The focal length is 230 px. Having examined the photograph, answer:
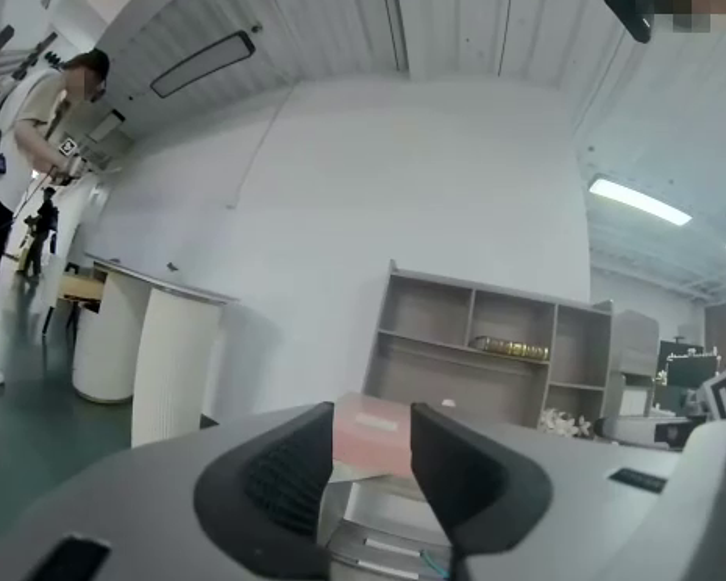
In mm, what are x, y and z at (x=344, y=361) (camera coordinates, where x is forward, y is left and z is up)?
(961, 79, -298)

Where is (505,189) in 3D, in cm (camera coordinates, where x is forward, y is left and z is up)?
(96.8, -67.2, 48.3)

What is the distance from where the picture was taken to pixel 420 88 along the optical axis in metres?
1.261

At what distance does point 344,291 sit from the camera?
1.036 metres

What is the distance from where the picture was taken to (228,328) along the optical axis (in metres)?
1.145

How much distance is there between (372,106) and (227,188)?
110.4 centimetres

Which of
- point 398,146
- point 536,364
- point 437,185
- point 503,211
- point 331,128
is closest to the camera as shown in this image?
point 536,364

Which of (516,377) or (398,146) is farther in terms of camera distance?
(398,146)

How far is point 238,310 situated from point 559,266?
154.6 centimetres

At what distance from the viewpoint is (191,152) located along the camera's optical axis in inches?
68.38

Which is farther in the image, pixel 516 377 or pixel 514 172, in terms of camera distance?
pixel 514 172

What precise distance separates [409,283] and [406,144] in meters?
0.813

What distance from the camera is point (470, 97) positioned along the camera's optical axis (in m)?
1.155

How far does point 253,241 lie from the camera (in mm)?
1239

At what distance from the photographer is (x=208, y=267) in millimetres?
1285

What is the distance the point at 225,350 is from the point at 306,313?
51.1 cm

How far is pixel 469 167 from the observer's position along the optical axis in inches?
40.86

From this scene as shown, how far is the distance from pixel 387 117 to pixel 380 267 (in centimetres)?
97.8

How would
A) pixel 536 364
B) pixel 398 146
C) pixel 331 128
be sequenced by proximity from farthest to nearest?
pixel 331 128 > pixel 398 146 > pixel 536 364

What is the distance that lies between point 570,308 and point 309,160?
1.492 metres

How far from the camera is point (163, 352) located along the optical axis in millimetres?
684

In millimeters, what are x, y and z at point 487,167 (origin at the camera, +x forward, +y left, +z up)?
(1015, -618, 616)
